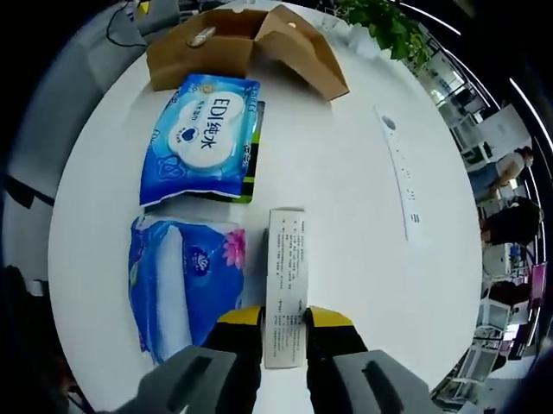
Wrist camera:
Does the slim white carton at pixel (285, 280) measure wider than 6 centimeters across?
No.
